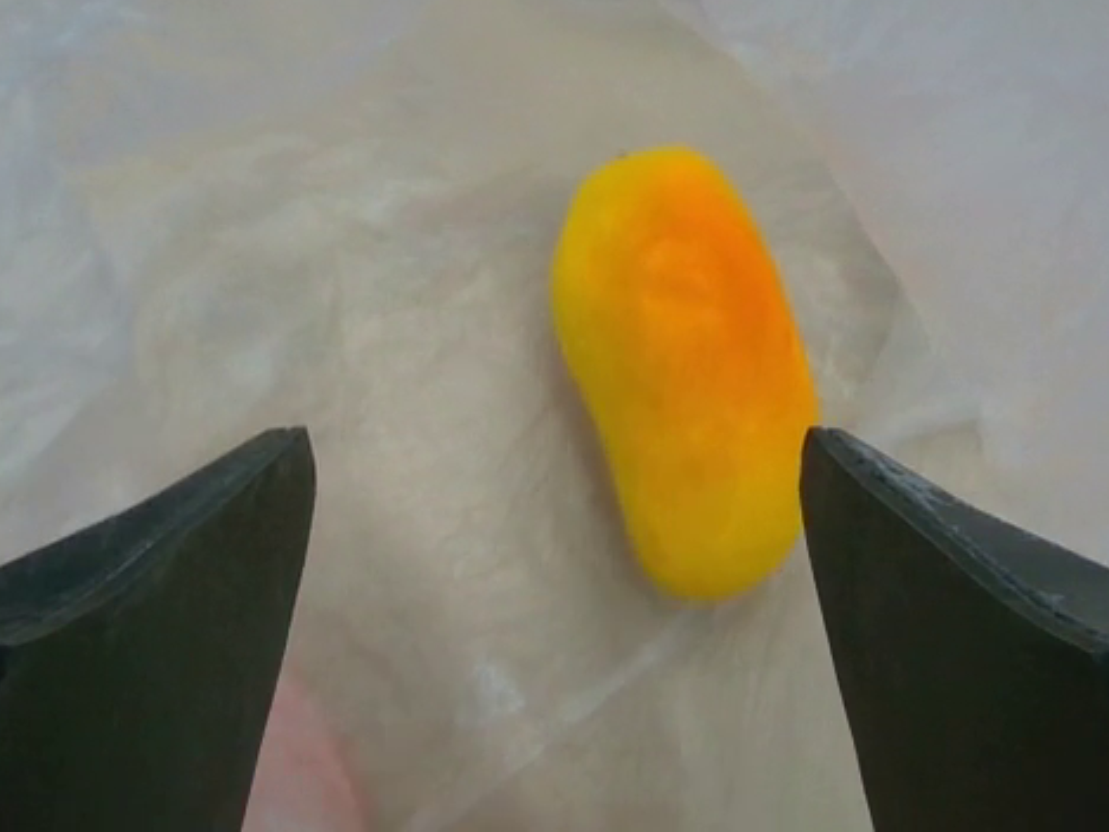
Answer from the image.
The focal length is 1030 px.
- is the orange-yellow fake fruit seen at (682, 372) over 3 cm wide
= Yes.
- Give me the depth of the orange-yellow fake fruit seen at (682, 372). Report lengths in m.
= 0.246
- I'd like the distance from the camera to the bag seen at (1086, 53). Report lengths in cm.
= 36.4
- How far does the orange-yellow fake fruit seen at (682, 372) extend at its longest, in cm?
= 11.5
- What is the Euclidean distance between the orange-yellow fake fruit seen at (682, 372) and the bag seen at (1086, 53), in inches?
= 8.7
